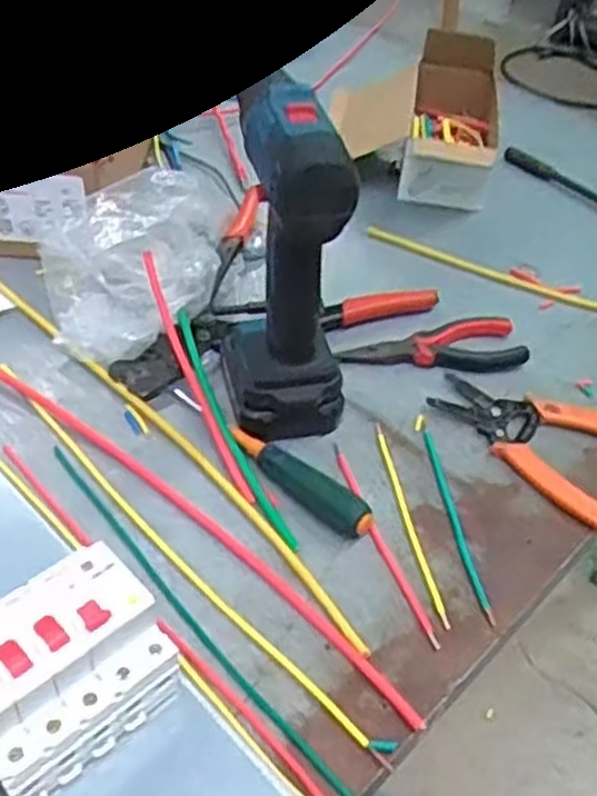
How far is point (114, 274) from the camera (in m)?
0.581
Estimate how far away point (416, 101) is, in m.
0.809
